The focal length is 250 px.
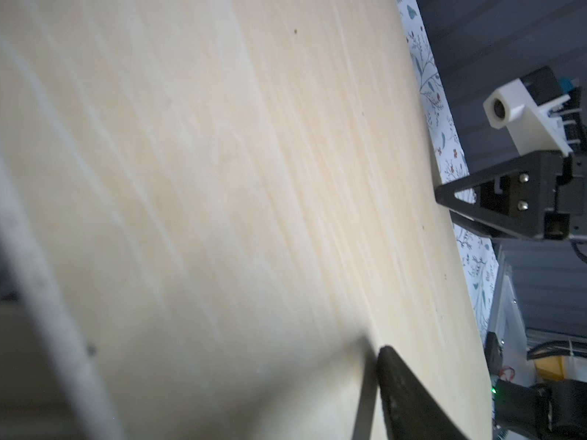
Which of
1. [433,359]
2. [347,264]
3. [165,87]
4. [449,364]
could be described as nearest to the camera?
[165,87]

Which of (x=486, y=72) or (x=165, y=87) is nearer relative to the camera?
(x=165, y=87)

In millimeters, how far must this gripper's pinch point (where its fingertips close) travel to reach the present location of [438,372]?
107

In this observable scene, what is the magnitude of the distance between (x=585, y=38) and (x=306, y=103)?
49.6cm

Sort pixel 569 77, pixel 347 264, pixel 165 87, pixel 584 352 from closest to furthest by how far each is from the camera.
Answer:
pixel 165 87 → pixel 347 264 → pixel 569 77 → pixel 584 352

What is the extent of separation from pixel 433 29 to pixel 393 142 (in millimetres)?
413

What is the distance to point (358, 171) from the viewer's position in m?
0.110

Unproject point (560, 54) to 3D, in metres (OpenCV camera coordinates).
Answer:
(0.387, -0.225, 0.337)

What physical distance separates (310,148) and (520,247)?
0.697 m

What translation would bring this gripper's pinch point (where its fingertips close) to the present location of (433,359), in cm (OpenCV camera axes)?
(8.1, 2.9, 5.1)

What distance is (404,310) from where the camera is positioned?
0.128 m

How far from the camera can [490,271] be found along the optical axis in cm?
47.8

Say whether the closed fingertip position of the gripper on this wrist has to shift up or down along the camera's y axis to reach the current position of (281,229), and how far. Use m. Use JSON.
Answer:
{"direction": "up", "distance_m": 0.048}

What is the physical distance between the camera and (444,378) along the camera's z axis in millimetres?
155

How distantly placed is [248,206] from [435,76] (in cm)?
43.7

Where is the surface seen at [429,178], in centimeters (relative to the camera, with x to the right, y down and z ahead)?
(12.0, -3.4, 21.2)

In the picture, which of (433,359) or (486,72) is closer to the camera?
(433,359)

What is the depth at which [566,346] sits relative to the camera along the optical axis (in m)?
0.575

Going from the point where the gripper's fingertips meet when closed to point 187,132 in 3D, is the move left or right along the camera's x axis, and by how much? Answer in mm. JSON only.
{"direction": "left", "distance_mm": 27}

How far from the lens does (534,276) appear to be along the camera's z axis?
561mm

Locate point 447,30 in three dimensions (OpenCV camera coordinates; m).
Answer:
(0.262, -0.300, 0.405)

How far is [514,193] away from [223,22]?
24.7 centimetres

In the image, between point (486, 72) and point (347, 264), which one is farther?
point (486, 72)

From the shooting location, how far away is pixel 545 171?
181 mm

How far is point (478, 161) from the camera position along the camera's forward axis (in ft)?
1.570

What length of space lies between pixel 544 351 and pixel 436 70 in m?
0.712

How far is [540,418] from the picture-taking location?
32.2 cm
